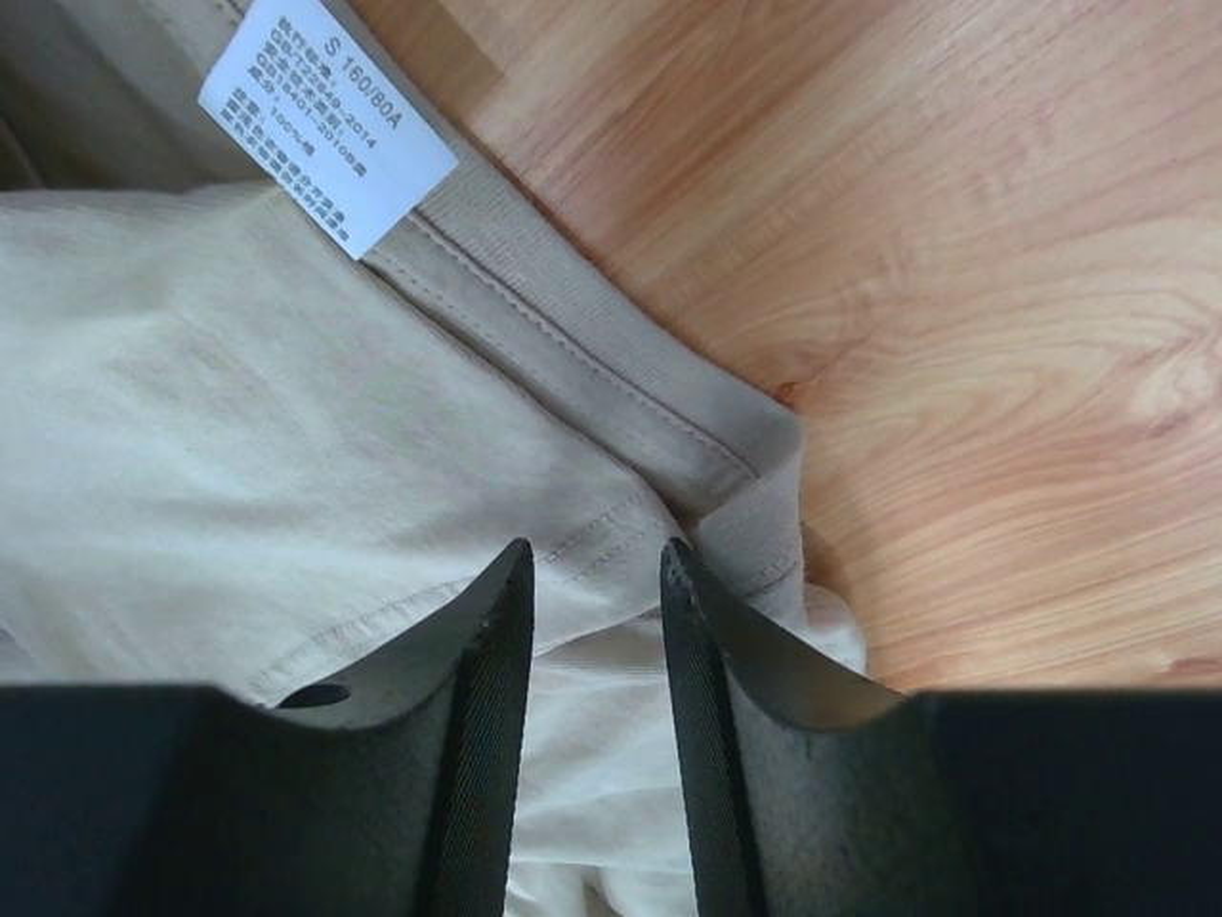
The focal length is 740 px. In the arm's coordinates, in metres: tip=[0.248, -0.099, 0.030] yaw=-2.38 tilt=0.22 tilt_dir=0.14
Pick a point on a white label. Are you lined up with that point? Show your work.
White label: pixel (294, 90)
Where the gripper would land: (602, 533)
Gap right in the image ≈ -0.042 m
Gap up in the image ≈ 0.085 m
Image right, in the arm's axes = (cos(yaw), sin(yaw)) = (cos(-2.38), sin(-2.38)) = (-0.724, -0.690)
Image up, in the arm's axes = (-sin(yaw), cos(yaw)) = (0.690, -0.724)
Move = gap right · image right + gap up · image up = -0.042 · (-0.724, -0.690) + 0.085 · (0.690, -0.724) = (0.089, -0.033) m
Goal = tip + move = (0.248, -0.099) + (0.089, -0.033) = (0.337, -0.132) m
Length of the move = √(0.089² + (-0.033)²) = 0.095 m
Lined up (within 0.02 m)? 0.095 ≥ 0.02, so no
